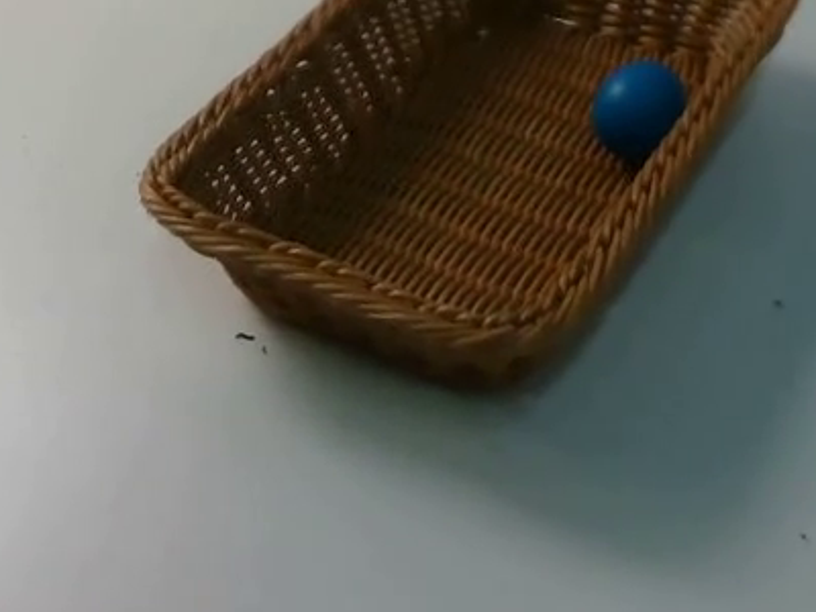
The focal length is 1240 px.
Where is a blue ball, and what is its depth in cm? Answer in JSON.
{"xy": [637, 107], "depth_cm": 55.6}
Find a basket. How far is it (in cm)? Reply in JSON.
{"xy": [402, 186], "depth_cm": 57.4}
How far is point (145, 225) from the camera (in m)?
0.57
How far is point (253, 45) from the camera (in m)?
0.66
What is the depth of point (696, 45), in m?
0.63
